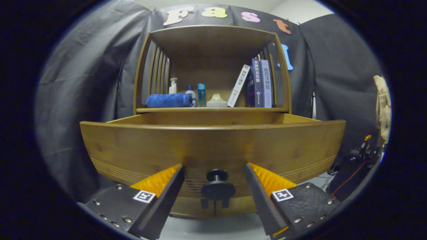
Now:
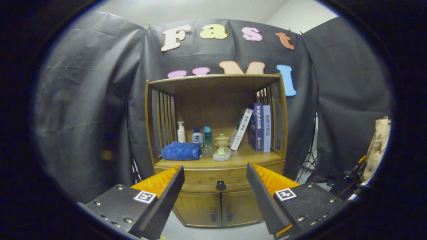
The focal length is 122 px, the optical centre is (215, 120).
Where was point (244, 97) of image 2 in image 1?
[241, 62]
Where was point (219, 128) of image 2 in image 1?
[214, 89]
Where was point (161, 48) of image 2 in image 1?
[164, 23]
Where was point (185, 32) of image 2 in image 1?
[188, 12]
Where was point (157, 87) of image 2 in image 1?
[156, 39]
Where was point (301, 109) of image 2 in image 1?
[299, 84]
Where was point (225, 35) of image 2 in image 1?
[225, 15]
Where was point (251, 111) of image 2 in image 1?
[249, 67]
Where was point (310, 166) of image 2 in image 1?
hidden
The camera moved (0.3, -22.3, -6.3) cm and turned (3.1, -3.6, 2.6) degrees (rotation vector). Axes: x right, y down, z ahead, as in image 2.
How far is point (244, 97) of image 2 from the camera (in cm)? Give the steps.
Match in image 1: (241, 62)
Lens distortion: too large to triangulate
Depth by eye ≈ 77.0 cm
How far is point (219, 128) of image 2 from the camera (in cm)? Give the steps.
Match in image 1: (214, 89)
Lens distortion: too large to triangulate
Depth by eye ≈ 77.8 cm
